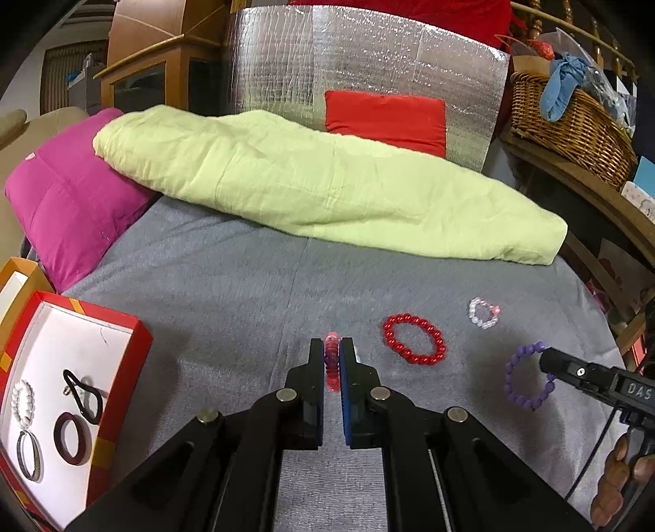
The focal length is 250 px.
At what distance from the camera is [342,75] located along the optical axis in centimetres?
62.6

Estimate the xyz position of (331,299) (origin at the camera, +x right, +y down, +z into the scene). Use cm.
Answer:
(0.5, 2.0, 26.2)

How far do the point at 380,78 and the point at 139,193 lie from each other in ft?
2.558

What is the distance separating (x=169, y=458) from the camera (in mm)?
46

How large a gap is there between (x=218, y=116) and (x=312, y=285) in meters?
0.866

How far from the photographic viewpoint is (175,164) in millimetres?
275

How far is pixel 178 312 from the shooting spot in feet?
0.740

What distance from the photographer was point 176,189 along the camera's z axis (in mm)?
294

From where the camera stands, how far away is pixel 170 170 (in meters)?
0.277

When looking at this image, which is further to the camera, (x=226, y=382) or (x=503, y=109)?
(x=503, y=109)

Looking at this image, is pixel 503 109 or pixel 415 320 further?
pixel 503 109

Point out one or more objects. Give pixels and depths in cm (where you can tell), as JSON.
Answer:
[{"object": "red bead bracelet", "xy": [414, 339]}, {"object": "wicker basket", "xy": [573, 123]}, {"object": "red cushion", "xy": [385, 119], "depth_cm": 65.5}, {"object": "red box", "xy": [119, 393]}, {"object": "folded light green blanket", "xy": [328, 184], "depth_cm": 31.0}, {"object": "magenta pillow", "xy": [74, 197]}]

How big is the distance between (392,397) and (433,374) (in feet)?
0.500

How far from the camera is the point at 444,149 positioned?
2.220 feet

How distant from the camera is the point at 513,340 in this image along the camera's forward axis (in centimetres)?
23.2

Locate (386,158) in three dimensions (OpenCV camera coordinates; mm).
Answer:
(95, -196, 360)

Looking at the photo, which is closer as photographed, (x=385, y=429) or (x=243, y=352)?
(x=385, y=429)

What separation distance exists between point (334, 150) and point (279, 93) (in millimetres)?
571
